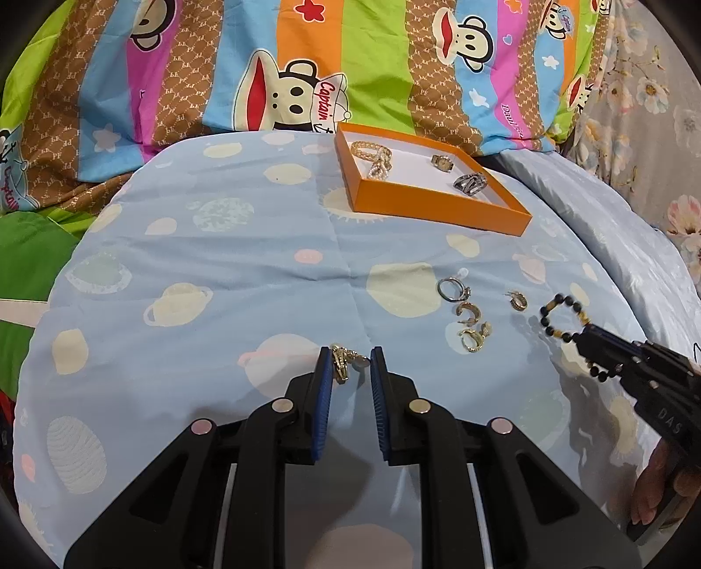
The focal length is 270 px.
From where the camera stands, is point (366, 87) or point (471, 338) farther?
point (366, 87)

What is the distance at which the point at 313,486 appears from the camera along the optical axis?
0.297 feet

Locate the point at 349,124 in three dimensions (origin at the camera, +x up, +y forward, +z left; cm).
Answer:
(23.0, 33.9, 0.1)

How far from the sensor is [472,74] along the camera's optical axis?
47.2cm

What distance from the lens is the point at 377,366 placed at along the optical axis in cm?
10.4

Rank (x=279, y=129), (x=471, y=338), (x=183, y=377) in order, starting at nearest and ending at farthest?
1. (x=183, y=377)
2. (x=471, y=338)
3. (x=279, y=129)

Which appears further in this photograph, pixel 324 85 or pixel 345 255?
pixel 324 85

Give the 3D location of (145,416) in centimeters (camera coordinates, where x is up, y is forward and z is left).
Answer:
(-6.4, 9.0, 9.8)

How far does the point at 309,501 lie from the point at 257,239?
0.166 metres

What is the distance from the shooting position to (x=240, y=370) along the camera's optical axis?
120 millimetres

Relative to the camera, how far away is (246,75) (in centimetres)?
33.8

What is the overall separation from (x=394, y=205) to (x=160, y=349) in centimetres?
20.5

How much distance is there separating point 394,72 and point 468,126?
194 millimetres

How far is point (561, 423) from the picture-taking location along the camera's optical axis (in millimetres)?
119

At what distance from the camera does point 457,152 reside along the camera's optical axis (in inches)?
15.04

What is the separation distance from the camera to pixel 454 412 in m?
0.124

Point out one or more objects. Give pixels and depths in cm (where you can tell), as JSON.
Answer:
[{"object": "striped monkey-print quilt", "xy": [307, 66], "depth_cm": 36.5}, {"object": "silver ring", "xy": [451, 289]}, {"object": "small watch", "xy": [443, 162], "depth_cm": 35.3}, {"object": "small gold earring", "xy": [343, 360], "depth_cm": 13.1}, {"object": "orange tray", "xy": [434, 206], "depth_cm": 22.9}, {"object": "gold bracelet", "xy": [371, 153]}]

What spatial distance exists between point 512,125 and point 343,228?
2.162 feet
